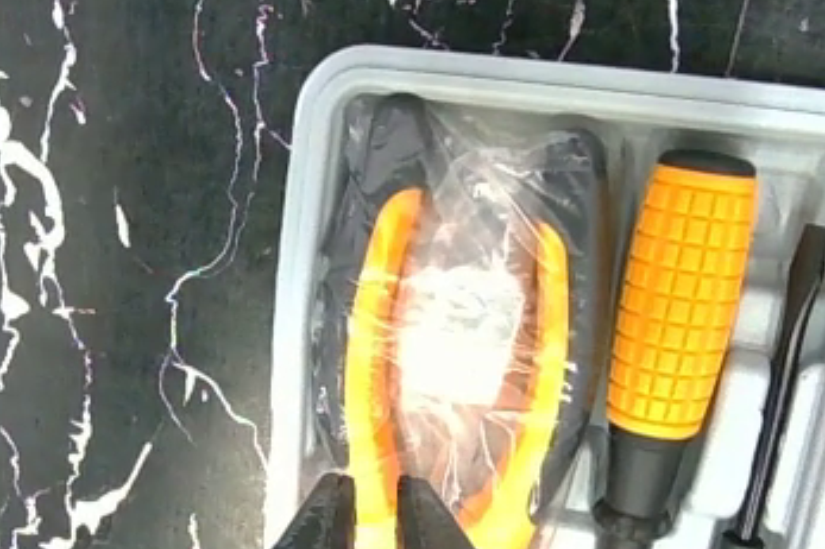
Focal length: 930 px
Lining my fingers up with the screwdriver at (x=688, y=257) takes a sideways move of 58 mm to the right.
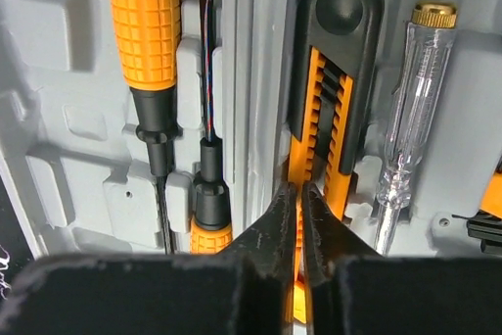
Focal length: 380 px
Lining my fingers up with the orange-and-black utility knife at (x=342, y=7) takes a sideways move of 13 mm to the right.
